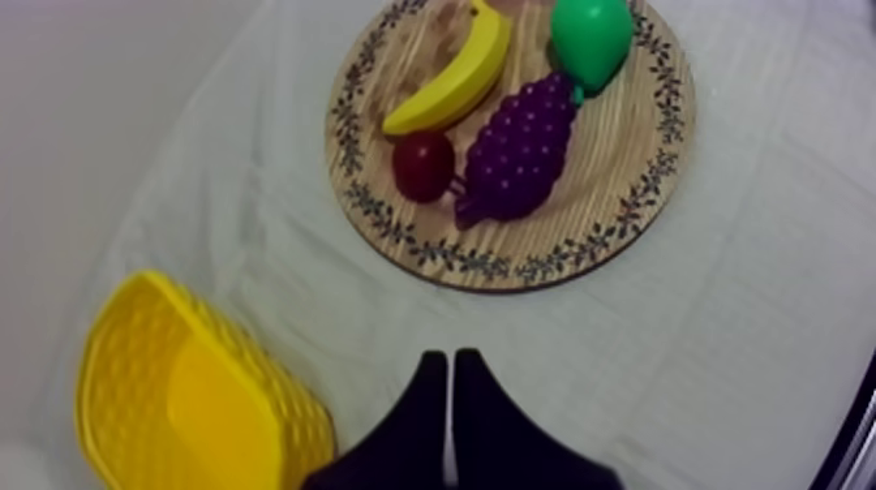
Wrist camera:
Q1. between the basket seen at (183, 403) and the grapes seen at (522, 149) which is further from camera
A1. the basket

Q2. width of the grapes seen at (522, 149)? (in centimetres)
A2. 7.1cm

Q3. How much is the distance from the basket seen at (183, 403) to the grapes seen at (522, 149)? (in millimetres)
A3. 401mm

